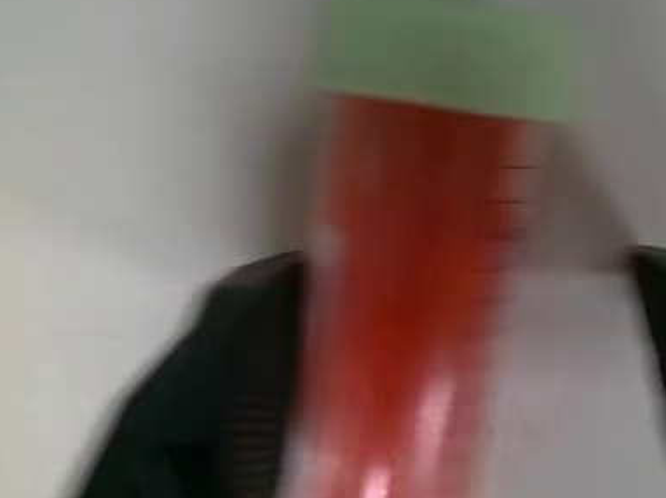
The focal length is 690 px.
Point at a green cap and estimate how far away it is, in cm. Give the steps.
Pixel: (405, 47)
Endpoints: (441, 106), (456, 1)
Size in pixels = sqrt((456 - 441)**2 + (106 - 1)**2) = 106 px
True size ~ 1.3 cm
Depth = focal length * true size / size in pixels = 690 * 1.3 / 106 = 8.5 cm
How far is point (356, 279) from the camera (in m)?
0.095
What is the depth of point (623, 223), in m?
0.110
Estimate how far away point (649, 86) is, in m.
0.105
